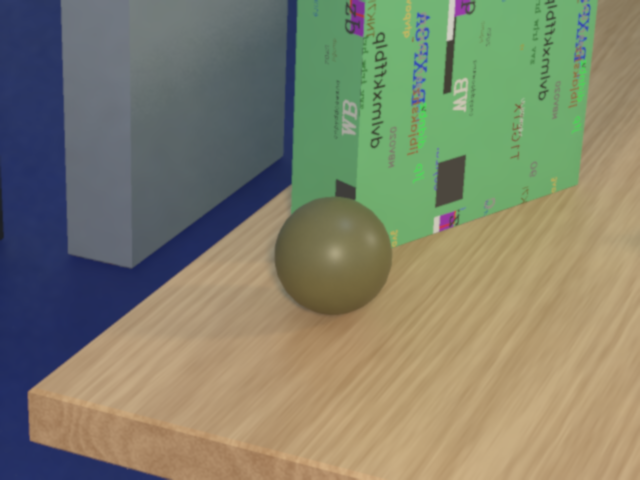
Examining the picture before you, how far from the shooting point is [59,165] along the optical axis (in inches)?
121.28

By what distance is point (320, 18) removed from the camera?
34.30 inches

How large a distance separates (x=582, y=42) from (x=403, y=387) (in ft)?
0.988

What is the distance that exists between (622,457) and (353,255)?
17.0 cm

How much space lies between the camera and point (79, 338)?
2.436 m

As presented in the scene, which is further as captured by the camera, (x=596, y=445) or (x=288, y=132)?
(x=288, y=132)

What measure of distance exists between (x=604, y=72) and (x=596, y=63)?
0.022 m

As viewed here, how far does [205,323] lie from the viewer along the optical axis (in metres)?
0.826

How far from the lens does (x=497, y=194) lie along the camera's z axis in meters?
0.968

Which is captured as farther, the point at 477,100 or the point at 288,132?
the point at 288,132

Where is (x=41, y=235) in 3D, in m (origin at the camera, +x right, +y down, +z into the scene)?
(-0.475, -0.008, 2.779)

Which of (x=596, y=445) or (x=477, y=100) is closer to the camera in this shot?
(x=596, y=445)

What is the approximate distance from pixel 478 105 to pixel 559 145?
8.7cm

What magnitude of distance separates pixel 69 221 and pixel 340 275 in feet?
6.306

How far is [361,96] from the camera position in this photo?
862mm

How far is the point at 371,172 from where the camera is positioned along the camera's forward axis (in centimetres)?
88.7

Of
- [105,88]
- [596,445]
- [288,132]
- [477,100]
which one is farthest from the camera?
[288,132]

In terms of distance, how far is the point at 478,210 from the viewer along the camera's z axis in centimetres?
96.1

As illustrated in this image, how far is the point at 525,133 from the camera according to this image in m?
0.967

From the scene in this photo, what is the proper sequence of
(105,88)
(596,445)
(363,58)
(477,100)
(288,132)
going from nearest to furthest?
1. (596,445)
2. (363,58)
3. (477,100)
4. (105,88)
5. (288,132)

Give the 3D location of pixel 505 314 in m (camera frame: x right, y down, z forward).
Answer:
(0.097, 0.039, 0.848)

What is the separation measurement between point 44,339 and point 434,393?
1727 millimetres

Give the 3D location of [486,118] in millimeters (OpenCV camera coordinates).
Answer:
(96, -70, 938)
